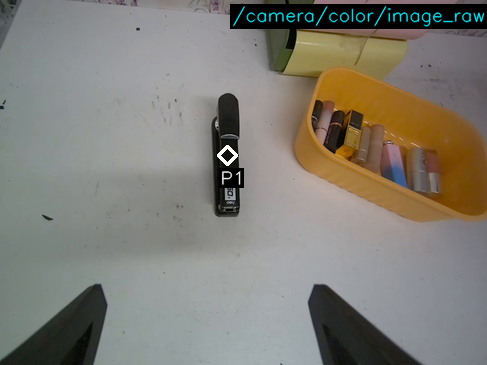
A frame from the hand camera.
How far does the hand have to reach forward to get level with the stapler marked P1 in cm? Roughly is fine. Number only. 18
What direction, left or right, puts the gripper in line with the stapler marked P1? right
